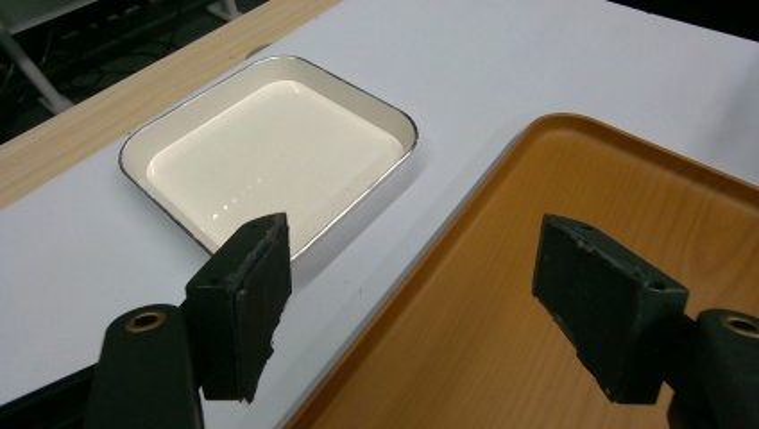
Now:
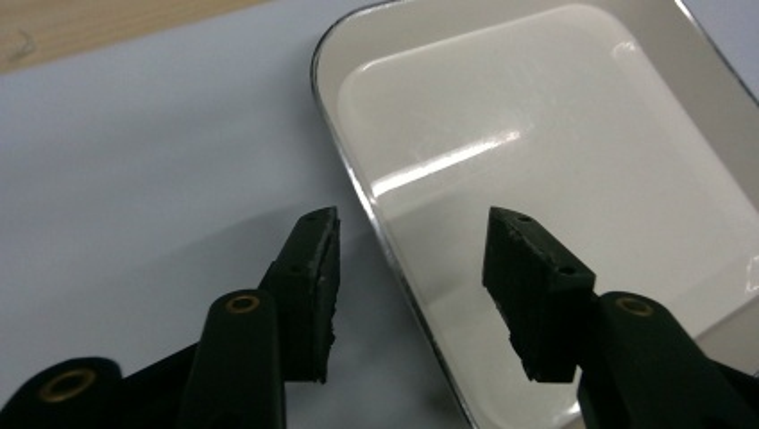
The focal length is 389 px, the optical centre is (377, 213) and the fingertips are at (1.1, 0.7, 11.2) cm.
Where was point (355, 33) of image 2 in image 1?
[142, 140]
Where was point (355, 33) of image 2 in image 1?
[142, 140]
